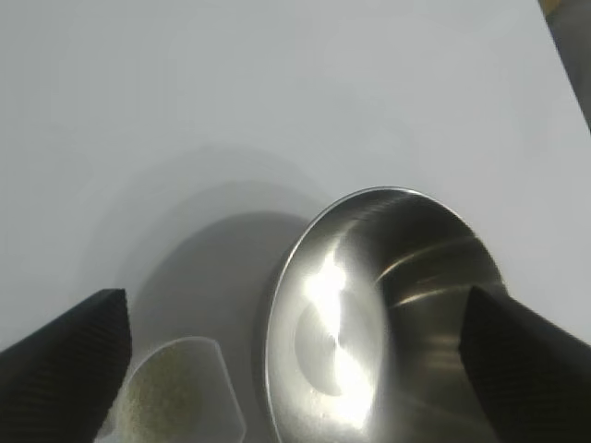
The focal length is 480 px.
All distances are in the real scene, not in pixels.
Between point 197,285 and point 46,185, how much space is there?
12.3 centimetres

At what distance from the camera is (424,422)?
1.248 feet

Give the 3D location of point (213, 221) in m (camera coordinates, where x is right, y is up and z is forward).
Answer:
(-0.069, -0.010, 0.375)

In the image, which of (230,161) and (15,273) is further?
(230,161)

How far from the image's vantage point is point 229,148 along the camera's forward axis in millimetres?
397

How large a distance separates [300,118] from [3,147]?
237 mm

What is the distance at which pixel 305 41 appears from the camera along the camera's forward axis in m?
0.465

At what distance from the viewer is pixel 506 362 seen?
0.340 feet

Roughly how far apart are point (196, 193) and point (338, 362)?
181mm

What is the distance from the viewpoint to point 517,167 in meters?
0.601

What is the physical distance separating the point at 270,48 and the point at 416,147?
188mm

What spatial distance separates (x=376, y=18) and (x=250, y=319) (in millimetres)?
355

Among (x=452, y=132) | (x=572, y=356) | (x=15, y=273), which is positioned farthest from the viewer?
(x=452, y=132)

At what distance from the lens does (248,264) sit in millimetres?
382

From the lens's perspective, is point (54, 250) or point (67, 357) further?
point (54, 250)

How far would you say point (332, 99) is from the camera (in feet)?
1.536

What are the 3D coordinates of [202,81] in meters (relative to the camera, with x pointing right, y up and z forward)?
(-0.082, 0.106, 0.397)

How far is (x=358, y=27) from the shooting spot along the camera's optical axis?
1.670 feet

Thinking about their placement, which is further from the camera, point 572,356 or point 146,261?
point 146,261

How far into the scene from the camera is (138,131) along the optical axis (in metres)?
0.359

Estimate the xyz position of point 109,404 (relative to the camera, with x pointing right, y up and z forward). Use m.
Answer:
(-0.045, -0.045, 0.112)

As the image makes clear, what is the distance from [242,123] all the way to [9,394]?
1.149 feet

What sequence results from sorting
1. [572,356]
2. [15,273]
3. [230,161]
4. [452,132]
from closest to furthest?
[572,356], [15,273], [230,161], [452,132]
